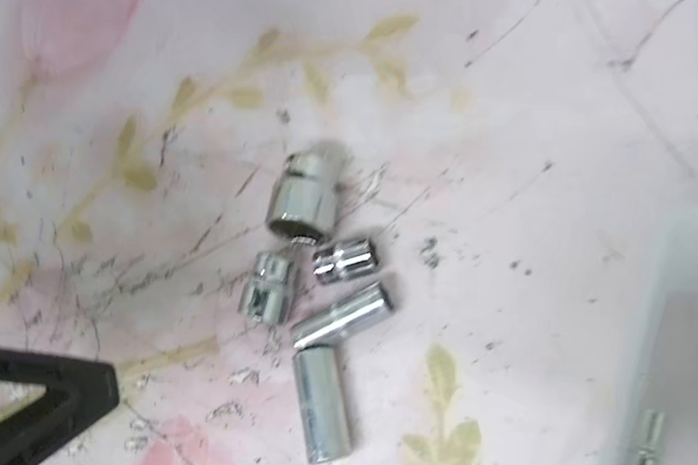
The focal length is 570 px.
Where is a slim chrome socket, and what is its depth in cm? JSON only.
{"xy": [365, 307], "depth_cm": 25.3}
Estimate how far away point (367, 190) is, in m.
0.28
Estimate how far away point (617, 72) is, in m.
0.24
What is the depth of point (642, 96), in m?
0.24
